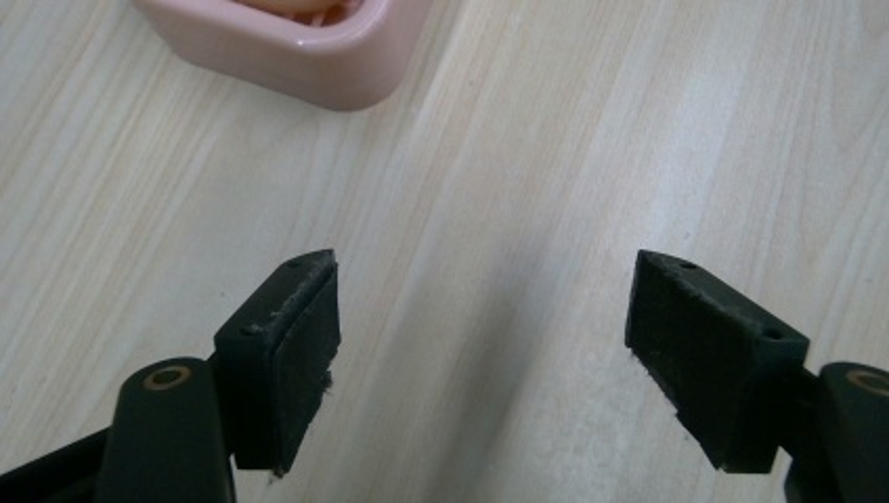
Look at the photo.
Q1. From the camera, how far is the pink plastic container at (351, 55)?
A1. 122 mm

